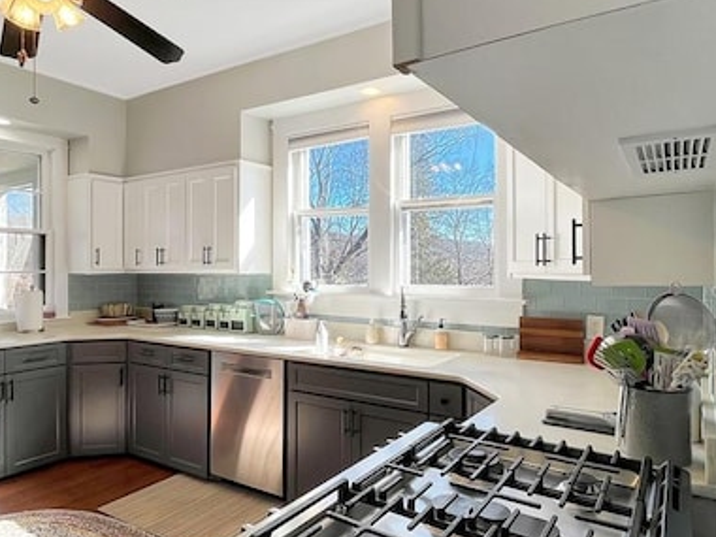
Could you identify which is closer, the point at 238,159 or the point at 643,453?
the point at 643,453

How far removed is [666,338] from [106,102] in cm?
443

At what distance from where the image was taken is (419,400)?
2362 mm

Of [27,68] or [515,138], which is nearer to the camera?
[515,138]

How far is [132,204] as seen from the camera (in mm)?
4302

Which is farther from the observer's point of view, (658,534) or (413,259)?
(413,259)

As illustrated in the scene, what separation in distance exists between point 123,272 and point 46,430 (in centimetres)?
142

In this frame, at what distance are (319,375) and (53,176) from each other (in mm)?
2998

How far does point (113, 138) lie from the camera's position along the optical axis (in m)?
4.37

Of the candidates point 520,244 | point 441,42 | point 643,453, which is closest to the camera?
point 441,42

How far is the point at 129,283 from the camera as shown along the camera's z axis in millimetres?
4638

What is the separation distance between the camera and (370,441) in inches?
98.5

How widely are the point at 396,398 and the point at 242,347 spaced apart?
1.12 m

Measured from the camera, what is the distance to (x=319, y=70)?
328 centimetres

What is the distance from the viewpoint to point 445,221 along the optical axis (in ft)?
10.3

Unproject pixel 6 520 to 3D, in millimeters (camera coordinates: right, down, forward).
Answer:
(-1856, 1341, 2658)

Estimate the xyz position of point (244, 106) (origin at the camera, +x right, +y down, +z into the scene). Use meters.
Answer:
(-0.80, -1.14, 3.64)

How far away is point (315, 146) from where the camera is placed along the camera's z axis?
12.1 ft

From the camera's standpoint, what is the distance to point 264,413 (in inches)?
116

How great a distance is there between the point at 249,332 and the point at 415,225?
1.48 meters

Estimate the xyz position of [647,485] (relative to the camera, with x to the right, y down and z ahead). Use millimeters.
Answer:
(585, 438, 986)

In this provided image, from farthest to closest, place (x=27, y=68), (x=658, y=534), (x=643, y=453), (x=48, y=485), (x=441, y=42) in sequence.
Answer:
(x=27, y=68) → (x=48, y=485) → (x=643, y=453) → (x=658, y=534) → (x=441, y=42)

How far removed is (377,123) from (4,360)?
2831 mm
